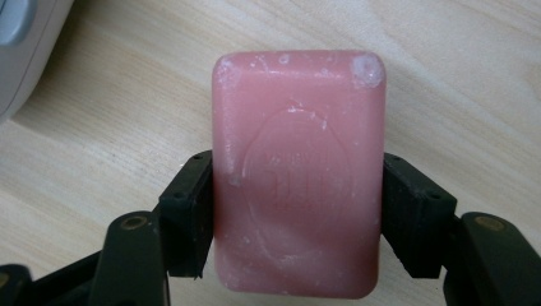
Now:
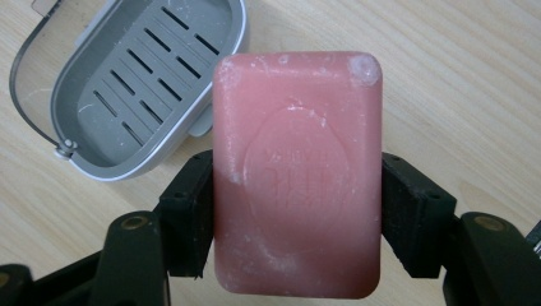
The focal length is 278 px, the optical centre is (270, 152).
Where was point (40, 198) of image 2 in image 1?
out of view
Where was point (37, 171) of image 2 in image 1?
out of view
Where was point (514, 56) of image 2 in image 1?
out of view
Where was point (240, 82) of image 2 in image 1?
moved
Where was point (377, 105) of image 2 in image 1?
moved
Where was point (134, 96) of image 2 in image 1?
out of view
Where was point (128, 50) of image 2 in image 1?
out of view
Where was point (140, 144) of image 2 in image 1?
out of view
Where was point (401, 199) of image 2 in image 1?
on the gripper
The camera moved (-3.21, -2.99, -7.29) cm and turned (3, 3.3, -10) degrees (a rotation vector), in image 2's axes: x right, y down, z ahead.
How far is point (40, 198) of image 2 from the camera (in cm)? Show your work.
Same point in image 1: out of view, so can't triangulate
Depth by eye: about 20.2 cm
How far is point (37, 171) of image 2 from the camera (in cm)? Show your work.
Same point in image 1: out of view, so can't triangulate
Depth by eye: about 20.2 cm
